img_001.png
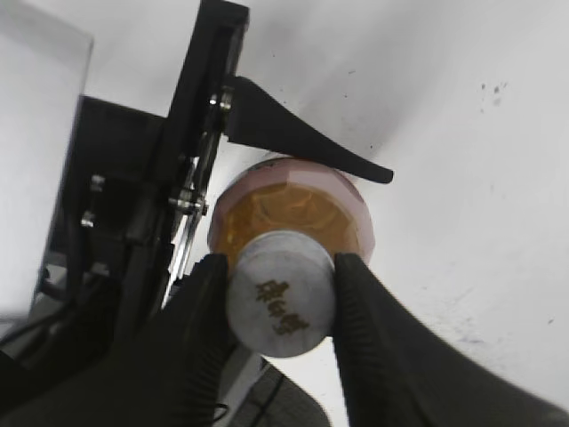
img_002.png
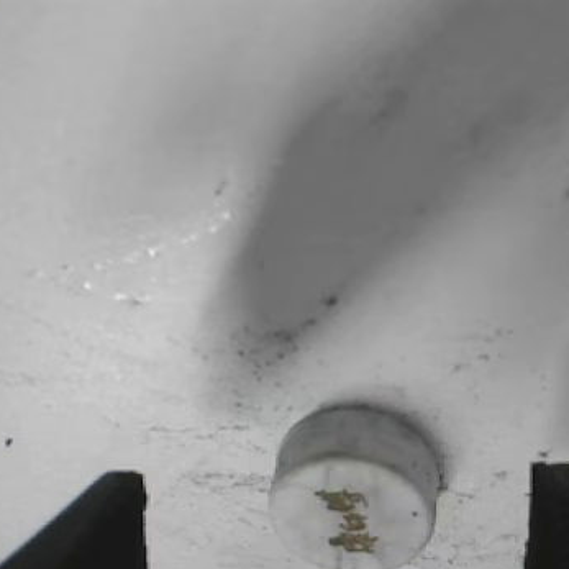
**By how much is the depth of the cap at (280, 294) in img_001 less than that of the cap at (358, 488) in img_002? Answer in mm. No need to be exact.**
27

